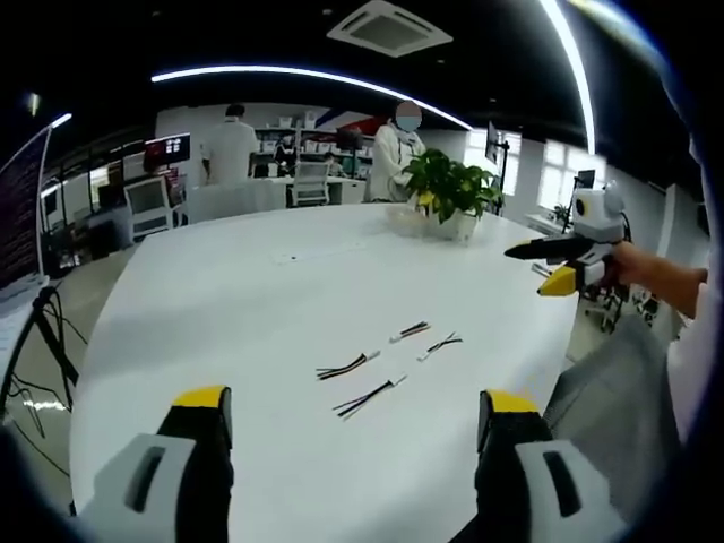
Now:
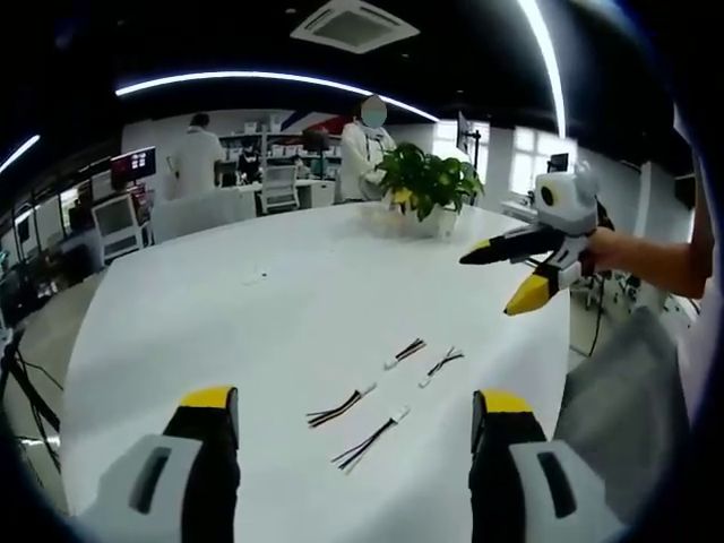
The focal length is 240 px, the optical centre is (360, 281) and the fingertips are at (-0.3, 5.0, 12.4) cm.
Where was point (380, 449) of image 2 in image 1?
[377, 404]
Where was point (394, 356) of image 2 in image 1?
[399, 332]
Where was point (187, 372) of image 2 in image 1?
[209, 335]
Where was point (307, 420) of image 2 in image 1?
[316, 373]
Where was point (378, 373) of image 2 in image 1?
[383, 344]
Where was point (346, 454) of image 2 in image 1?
[346, 404]
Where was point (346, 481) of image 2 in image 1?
[343, 426]
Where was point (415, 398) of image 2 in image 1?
[413, 368]
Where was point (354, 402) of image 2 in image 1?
[360, 363]
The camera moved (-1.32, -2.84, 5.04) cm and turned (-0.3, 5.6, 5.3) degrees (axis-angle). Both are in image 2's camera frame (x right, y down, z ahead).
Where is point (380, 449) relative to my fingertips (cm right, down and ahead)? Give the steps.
Match in image 1: (377, 404)
Lens distortion: too large to triangulate
Estimated depth ≈ 18.8 cm
Right of the camera ≈ 2.0 cm
Down from the camera ≈ 16.2 cm
Offset = (right, down, depth) - fingertips = (2.0, 16.2, 18.8) - (-0.3, 5.0, 12.4) = (2.3, 11.2, 6.4) cm
If I closed now, would that point be between the fingertips? no
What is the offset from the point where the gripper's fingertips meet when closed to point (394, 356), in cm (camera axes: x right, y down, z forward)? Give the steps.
Match in image 1: (399, 332)
Lens distortion: small
With the camera's turn undone = (399, 332) rotated by (0.3, -5.6, -5.3) degrees = (380, 327)
Parallax in y = 327 - 356 = -29 px
Pixels from centre = 327 - 281 = 46 px
Depth = (focal length · move down - pixels from centre · move ahead) / parallax = (240 · (-2.84) - 46 · 5.04) / (-29) = (-681.6 - 231.84) / (-29) = -913.44 / (-29) = 31.5 cm
Right of the camera ≈ 4.7 cm
Down from the camera ≈ 10.4 cm
Offset = (right, down, depth) - fingertips = (4.7, 10.4, 31.5) - (-0.3, 5.0, 12.4) = (5.0, 5.4, 19.1) cm
If I closed now, would that point be between the fingertips? no
